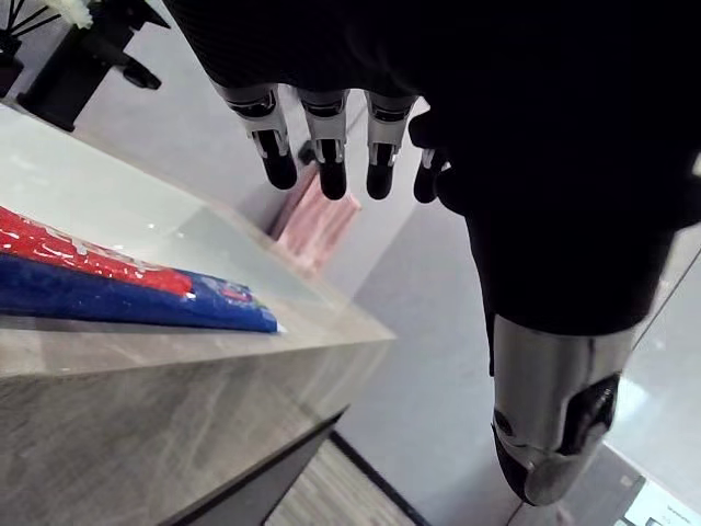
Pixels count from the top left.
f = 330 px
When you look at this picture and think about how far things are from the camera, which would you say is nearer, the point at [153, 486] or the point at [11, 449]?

the point at [11, 449]

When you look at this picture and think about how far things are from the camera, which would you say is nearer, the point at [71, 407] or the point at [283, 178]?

the point at [71, 407]

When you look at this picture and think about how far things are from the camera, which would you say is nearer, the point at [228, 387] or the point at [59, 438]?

the point at [59, 438]

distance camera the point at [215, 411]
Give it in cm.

17.2 centimeters

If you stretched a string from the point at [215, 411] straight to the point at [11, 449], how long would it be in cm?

9.2 centimeters

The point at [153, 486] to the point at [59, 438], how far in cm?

8.2 centimeters

